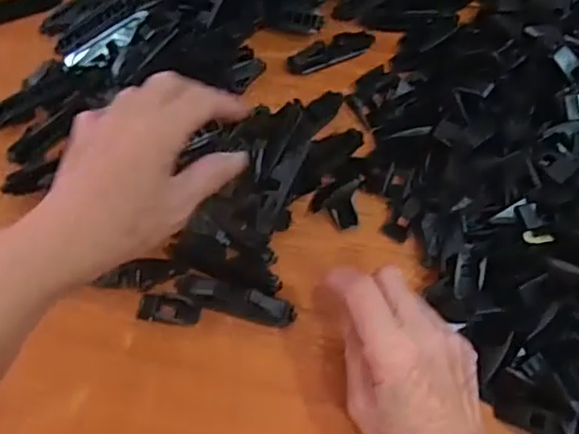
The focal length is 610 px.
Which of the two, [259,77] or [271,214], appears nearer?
[271,214]

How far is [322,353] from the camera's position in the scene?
40.3 cm

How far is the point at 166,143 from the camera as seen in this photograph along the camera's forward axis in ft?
1.081

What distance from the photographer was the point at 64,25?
535mm

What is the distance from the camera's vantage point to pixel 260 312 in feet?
1.329

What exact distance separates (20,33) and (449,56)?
389mm

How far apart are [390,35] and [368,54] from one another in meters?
0.030

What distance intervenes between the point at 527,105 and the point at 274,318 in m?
0.231

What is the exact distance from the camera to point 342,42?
0.527m

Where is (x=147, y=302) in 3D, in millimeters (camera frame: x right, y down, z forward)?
(-96, 58, 416)

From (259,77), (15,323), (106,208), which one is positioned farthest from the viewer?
(259,77)

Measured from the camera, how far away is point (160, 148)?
12.87 inches

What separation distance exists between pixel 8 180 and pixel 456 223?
1.076 feet

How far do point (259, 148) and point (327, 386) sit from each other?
175 millimetres

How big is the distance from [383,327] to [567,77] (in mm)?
237

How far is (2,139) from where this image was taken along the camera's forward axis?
19.34 inches

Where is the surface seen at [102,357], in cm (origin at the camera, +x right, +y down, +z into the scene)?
(-12.2, 9.2, 40.0)

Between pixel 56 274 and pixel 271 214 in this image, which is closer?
pixel 56 274

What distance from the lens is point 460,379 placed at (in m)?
0.337

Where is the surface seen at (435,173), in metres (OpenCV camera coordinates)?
(0.107, -0.032, 0.450)

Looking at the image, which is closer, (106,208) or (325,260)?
(106,208)

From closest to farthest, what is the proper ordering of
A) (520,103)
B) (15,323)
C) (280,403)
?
(15,323), (280,403), (520,103)

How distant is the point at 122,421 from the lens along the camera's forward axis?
0.384m
